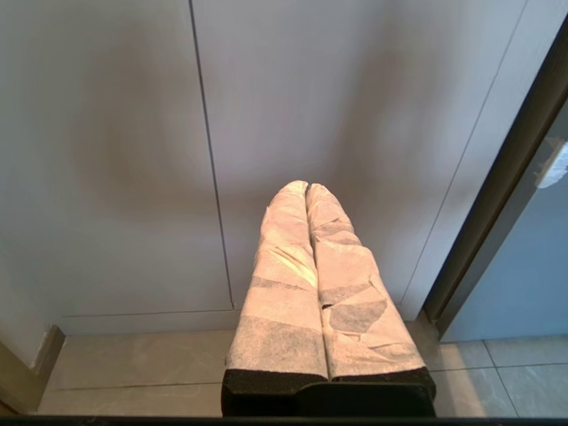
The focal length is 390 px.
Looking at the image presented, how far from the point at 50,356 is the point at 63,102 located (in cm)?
73.2

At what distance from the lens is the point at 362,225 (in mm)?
837

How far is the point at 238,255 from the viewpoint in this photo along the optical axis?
0.88 metres

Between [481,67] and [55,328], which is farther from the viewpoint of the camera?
[55,328]

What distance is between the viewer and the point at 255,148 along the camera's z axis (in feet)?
2.22

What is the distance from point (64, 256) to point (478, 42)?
2.834 feet

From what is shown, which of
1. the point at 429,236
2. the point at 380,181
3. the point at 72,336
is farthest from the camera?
the point at 72,336

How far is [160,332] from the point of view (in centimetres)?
109.0

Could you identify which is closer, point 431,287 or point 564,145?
point 564,145

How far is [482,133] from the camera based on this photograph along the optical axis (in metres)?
0.70

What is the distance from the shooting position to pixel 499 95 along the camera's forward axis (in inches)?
25.36

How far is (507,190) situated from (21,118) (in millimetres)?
861

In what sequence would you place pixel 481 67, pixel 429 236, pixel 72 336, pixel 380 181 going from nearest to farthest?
pixel 481 67
pixel 380 181
pixel 429 236
pixel 72 336

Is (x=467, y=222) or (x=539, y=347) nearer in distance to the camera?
(x=467, y=222)

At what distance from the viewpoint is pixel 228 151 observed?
2.217 ft

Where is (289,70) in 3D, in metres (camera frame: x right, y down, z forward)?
(0.006, -0.213, 0.583)

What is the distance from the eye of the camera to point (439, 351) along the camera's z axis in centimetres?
109.8

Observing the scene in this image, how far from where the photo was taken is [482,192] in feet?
2.78

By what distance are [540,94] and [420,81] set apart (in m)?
0.22

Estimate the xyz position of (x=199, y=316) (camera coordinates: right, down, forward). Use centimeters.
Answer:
(-23.4, 28.0, 104.8)

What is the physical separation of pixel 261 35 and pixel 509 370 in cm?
105.8

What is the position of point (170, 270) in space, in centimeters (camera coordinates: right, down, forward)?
(-26.8, 13.3, 89.6)

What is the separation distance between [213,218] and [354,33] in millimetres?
428
